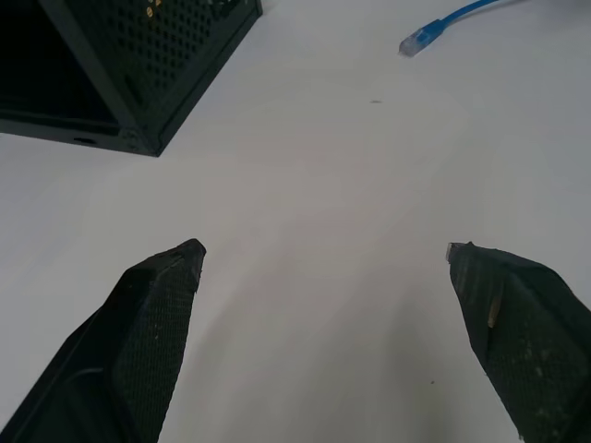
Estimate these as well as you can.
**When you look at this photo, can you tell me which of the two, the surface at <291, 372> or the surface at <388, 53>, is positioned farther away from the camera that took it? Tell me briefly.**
The more distant is the surface at <388, 53>.

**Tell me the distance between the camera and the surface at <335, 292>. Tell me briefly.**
I'd say 15.7 centimetres.

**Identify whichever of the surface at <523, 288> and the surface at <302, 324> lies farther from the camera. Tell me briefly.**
The surface at <302, 324>, it's more distant.

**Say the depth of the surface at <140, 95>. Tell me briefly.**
Approximately 21.3 centimetres.

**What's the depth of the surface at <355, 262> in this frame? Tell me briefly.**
Close to 16.4 centimetres.

